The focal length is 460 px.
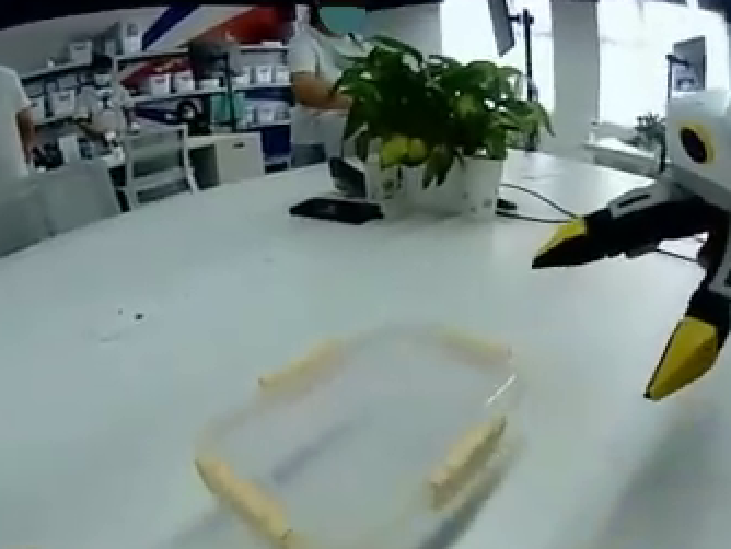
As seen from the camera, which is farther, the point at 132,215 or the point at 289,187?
the point at 289,187

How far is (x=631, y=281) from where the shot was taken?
57.0 cm

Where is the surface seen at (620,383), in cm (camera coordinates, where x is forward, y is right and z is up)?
(35.1, 22.4, -8.5)

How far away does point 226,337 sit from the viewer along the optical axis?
0.424 metres

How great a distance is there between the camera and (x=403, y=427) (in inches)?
12.08

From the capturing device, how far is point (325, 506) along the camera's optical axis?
0.241 m

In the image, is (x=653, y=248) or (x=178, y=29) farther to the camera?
(x=178, y=29)

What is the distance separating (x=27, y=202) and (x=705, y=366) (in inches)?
45.45

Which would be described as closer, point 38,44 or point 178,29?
point 38,44

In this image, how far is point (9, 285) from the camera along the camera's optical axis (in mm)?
602

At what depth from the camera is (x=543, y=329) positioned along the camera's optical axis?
44.0 centimetres

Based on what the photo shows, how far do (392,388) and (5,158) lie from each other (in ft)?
7.923

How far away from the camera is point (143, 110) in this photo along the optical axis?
4900 millimetres

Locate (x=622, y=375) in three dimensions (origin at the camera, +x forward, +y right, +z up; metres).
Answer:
(0.363, 0.233, -0.079)

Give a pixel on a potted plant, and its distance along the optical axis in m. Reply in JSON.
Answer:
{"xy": [443, 117], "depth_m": 0.745}

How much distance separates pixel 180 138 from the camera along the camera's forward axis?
2.982 metres

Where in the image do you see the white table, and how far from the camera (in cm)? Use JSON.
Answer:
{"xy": [60, 425], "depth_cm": 29.5}

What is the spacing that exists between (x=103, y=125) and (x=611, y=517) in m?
4.802

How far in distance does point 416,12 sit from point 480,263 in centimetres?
686.9
